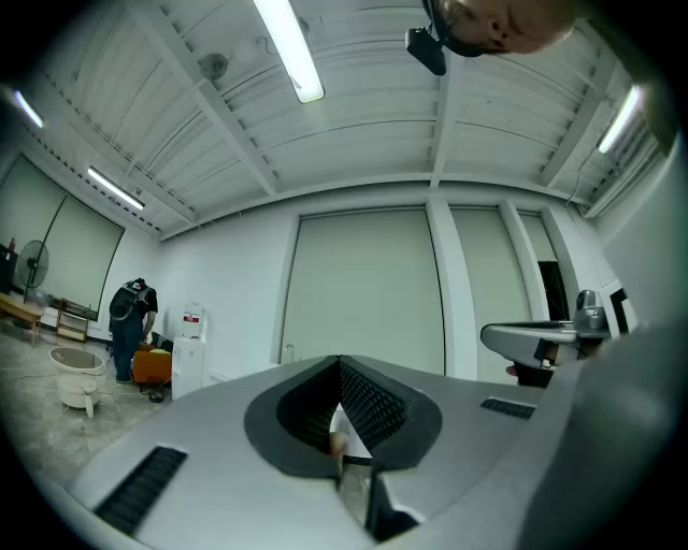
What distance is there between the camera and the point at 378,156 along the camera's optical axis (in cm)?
147.1

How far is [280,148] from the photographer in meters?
1.397

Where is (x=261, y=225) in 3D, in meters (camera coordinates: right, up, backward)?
(-1.049, 0.653, -1.937)

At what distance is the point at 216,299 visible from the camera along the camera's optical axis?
1707mm

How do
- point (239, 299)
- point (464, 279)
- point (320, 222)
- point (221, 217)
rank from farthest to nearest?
1. point (221, 217)
2. point (320, 222)
3. point (239, 299)
4. point (464, 279)

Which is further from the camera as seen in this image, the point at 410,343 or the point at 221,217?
the point at 221,217

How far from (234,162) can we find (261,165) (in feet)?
1.282

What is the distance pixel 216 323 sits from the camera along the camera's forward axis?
1.589 m

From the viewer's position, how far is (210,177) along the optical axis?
160.5 centimetres

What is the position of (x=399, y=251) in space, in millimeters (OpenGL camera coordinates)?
(581, 237, -1595)

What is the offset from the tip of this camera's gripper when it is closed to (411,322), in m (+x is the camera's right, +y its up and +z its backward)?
(0.603, -0.373, -1.238)

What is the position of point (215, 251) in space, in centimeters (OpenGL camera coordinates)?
(-185.1, 33.9, -200.6)

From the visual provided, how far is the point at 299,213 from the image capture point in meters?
1.961

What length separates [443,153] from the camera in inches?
46.29

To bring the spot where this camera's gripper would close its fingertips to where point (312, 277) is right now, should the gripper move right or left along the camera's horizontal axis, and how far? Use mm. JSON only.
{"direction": "left", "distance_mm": 325}

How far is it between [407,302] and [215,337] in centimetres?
212.9

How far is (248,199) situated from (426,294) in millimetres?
2449

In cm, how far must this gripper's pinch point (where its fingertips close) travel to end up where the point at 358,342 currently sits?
138.6

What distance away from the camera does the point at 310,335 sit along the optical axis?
147.5 centimetres

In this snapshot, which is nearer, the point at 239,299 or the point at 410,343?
the point at 410,343

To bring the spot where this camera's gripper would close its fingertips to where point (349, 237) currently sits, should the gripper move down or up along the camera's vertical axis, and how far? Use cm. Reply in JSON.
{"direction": "up", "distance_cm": 46.4}

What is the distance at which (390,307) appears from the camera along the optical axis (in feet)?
4.683

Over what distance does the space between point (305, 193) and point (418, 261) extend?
148.6 cm

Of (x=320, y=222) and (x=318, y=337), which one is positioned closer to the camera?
(x=318, y=337)

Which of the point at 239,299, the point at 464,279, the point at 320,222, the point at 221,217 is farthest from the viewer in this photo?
the point at 221,217

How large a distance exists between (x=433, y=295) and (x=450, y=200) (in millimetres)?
1133

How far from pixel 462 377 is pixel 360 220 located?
1814 millimetres
